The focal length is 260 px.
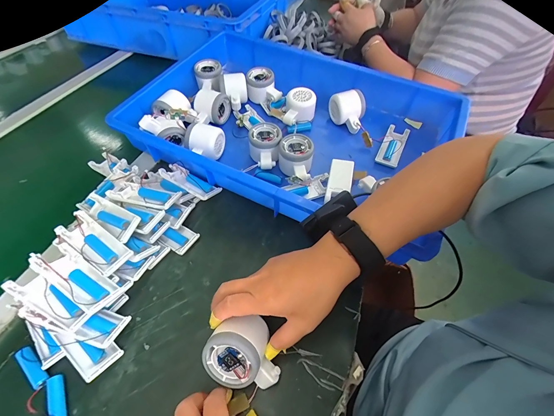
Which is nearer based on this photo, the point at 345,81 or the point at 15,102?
the point at 345,81

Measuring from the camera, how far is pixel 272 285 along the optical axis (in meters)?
0.261

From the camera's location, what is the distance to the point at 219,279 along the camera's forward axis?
1.210 feet

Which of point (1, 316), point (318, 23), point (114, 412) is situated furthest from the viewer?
point (318, 23)

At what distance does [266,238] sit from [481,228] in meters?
0.265

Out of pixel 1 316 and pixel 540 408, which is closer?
pixel 540 408

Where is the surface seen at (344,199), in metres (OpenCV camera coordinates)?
(0.081, -0.010, 0.316)

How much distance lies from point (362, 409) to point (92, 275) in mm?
406

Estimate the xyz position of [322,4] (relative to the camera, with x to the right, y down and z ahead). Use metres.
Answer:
(0.176, -0.793, 1.029)

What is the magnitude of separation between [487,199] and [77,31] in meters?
1.073

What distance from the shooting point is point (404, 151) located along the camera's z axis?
490 mm

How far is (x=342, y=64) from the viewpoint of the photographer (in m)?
0.538

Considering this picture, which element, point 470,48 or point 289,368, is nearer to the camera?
point 289,368

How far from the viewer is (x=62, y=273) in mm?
305

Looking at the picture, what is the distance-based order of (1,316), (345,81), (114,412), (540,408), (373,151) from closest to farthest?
1. (540,408)
2. (114,412)
3. (1,316)
4. (373,151)
5. (345,81)

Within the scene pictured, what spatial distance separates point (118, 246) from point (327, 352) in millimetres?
291

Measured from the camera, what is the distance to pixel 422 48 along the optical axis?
0.626m

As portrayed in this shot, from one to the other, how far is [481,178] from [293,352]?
10.71 inches

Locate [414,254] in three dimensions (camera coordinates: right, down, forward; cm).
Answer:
(16.6, 5.6, 31.8)

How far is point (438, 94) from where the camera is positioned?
0.500 meters

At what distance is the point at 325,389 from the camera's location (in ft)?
0.949

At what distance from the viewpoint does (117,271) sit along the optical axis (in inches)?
13.31

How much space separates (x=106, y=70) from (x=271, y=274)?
0.851 meters
